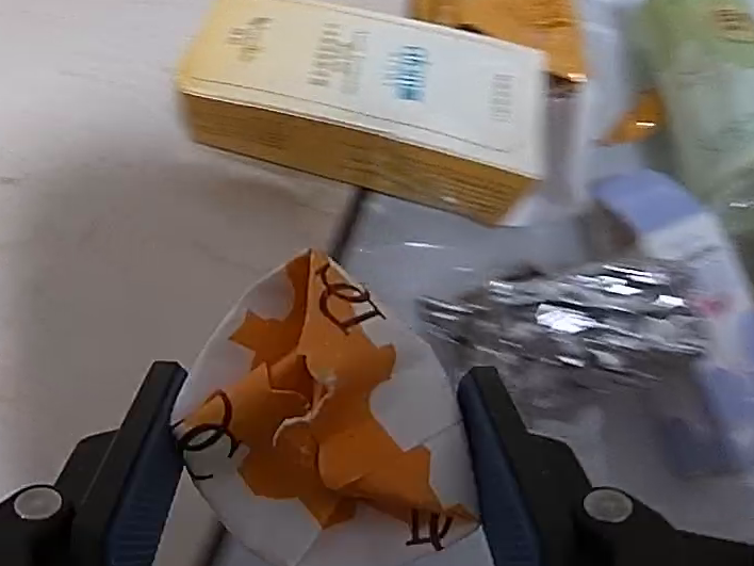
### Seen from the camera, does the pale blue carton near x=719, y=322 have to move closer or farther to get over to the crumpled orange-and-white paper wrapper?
closer

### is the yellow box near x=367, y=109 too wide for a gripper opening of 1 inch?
yes

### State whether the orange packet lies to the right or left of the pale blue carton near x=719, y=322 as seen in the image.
left

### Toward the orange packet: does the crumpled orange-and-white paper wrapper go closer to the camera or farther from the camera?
farther

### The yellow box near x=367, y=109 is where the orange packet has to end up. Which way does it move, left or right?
left

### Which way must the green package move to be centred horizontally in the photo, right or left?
left

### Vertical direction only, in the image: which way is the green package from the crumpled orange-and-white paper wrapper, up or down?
up

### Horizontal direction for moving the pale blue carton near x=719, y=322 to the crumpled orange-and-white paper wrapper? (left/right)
left

